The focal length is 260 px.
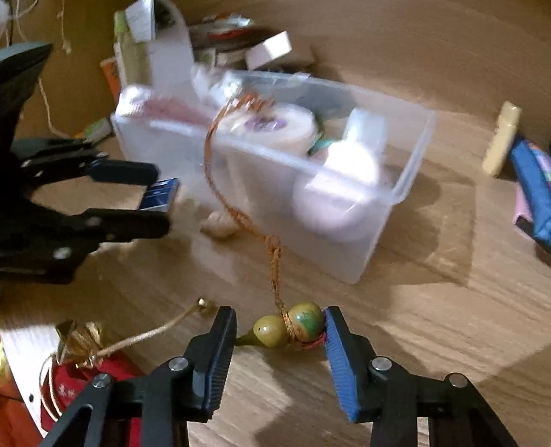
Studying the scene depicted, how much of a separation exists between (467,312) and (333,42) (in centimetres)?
37.1

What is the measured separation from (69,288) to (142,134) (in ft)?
0.465

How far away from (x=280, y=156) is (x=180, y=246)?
0.342 feet

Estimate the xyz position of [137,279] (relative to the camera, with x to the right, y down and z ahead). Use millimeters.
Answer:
(-95, 37, 160)

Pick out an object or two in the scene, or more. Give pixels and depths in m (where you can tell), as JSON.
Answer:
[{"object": "white tub", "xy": [273, 125], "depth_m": 0.168}, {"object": "green-yellow gourd charm", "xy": [290, 327], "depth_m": 0.106}, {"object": "cream bottle", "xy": [503, 138]}]

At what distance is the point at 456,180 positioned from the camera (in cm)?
23.9

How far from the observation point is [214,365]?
0.072 meters

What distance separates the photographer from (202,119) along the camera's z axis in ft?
0.687

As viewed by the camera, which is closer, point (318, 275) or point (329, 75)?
point (318, 275)

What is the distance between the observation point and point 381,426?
0.150 feet

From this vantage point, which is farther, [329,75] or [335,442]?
[329,75]

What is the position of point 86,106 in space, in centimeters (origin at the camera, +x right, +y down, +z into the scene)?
(-35.3, -23.1, 36.4)

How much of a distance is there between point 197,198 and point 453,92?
343 mm

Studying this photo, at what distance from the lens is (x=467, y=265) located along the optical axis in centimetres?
15.8

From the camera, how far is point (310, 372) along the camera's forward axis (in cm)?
11.5

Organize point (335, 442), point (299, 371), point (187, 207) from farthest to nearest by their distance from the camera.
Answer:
point (187, 207) → point (299, 371) → point (335, 442)

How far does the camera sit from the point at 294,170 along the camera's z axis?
12.3cm

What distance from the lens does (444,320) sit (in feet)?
0.423
